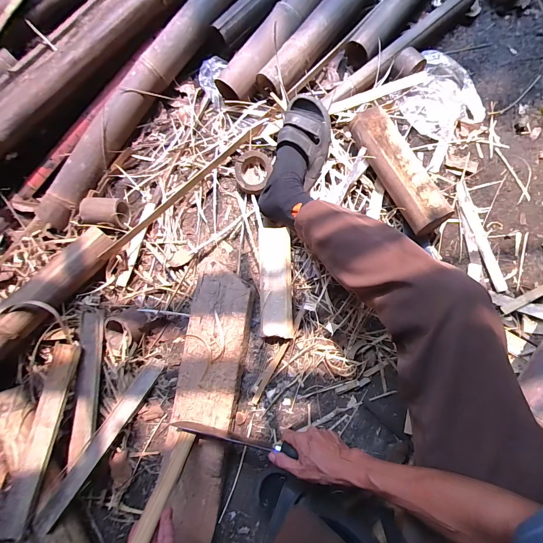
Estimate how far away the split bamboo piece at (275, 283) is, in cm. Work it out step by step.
Endpoints: (273, 227), (276, 338)
Real size ≈ 23.6 cm
Size in the image = sqrt((276 - 273)^2 + (338 - 227)^2) = 111 px
Focal length ≈ 310 px
Depth = focal length * real size / size in the image = 310 * 23.6 / 111 = 65.9 cm
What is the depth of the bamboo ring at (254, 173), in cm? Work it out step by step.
Endpoints: (253, 150), (253, 195)
Real size ≈ 10.3 cm
Size in the image = 195 - 150 = 45 px
Depth = focal length * real size / size in the image = 310 * 10.3 / 45 = 71.0 cm
